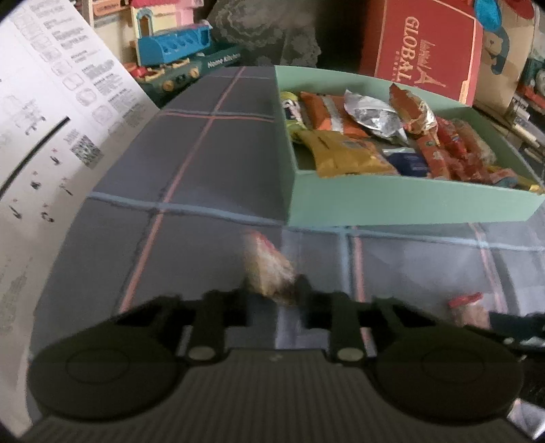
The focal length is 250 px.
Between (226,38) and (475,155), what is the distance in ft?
3.30

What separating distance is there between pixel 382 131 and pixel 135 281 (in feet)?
1.00

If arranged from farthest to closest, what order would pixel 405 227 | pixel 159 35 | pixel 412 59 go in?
1. pixel 159 35
2. pixel 412 59
3. pixel 405 227

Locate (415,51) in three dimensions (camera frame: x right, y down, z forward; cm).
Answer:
(36.3, -42.9, 47.1)

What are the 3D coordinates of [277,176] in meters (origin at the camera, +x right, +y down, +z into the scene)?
(0.002, -0.040, 0.243)

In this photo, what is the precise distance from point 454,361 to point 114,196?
268 mm

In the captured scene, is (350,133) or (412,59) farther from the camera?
(412,59)

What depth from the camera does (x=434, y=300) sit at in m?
0.17

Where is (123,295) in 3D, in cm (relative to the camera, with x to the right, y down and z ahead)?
(-10.9, 5.6, 15.2)

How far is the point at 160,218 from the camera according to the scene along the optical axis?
19.9cm

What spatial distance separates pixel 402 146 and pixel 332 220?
17.0 centimetres

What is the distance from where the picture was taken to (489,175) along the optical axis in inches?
9.62

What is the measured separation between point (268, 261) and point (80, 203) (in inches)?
11.71

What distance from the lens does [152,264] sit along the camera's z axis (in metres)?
0.17

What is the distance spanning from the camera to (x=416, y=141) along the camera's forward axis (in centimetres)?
30.7

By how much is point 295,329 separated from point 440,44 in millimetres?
733

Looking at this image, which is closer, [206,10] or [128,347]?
[128,347]

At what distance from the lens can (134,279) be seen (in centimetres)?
16.2

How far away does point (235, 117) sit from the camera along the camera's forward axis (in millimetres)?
316

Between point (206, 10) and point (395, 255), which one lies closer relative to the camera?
point (395, 255)

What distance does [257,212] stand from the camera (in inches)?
8.32

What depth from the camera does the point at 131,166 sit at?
24.0cm

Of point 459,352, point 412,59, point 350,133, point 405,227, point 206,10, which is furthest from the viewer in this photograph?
point 206,10
